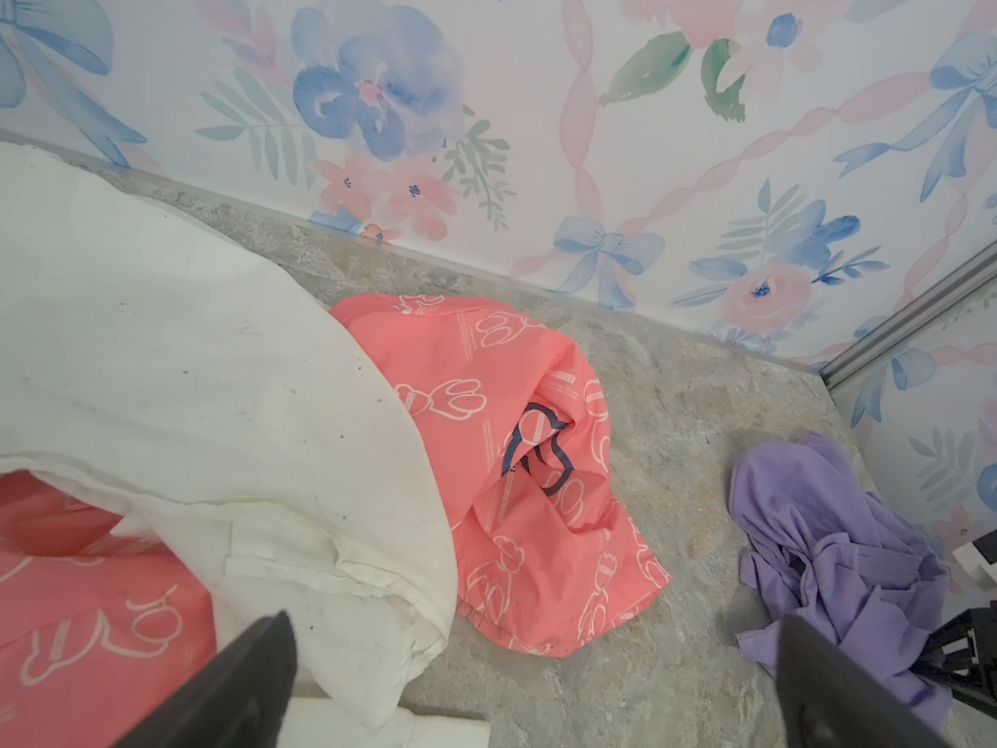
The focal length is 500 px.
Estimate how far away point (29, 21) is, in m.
0.385
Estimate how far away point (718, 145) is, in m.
0.530
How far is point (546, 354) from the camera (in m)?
0.365
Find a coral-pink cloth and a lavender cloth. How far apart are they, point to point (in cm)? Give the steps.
Coral-pink cloth: pixel (495, 384), depth ≈ 35.4 cm
Lavender cloth: pixel (840, 565), depth ≈ 49.8 cm
Difference in the image plane ≈ 38.0 cm
Depth difference = 49.8 − 35.4 = 14.4 cm
Distance = √(difference in the image plane² + depth difference²) = √(38.0² + 14.4²) = 40.6 cm
